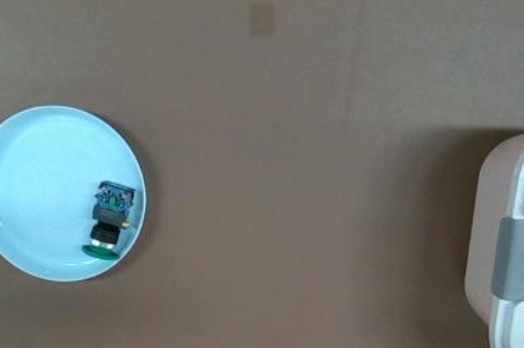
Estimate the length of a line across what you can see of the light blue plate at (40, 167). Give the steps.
True span ≈ 18.4 cm
Opposite edges: (0, 252), (118, 134)
Span in the image = √((118 - 0)² + (252 - 134)²) = 167 px
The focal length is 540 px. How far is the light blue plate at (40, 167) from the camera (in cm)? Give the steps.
Distance = focal length × true span / span in the image = 540 × 18.4 / 167 = 59.5 cm
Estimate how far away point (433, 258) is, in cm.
57.0
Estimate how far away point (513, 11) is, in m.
0.512
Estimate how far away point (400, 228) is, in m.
0.565
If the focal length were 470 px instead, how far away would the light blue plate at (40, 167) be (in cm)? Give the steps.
Distance = focal length × true span / span in the image = 470 × 18.4 / 167 = 51.8 cm
